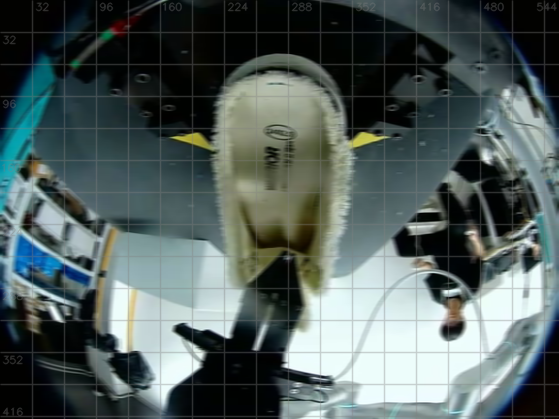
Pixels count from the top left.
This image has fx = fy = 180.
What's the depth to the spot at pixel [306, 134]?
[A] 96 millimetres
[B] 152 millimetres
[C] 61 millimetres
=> [A] 96 millimetres
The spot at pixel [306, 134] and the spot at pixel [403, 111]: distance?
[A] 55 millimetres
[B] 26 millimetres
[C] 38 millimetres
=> [A] 55 millimetres
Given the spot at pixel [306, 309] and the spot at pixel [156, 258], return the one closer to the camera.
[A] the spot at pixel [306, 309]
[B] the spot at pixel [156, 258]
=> [A] the spot at pixel [306, 309]
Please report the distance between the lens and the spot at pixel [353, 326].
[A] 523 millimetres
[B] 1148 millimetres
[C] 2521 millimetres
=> [B] 1148 millimetres
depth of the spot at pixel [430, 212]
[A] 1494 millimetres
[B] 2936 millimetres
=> [A] 1494 millimetres
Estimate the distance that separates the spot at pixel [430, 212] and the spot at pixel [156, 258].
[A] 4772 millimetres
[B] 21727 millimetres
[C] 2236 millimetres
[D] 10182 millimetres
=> [C] 2236 millimetres
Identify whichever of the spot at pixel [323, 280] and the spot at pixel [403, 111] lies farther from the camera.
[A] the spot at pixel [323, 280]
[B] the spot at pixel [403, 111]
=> [A] the spot at pixel [323, 280]
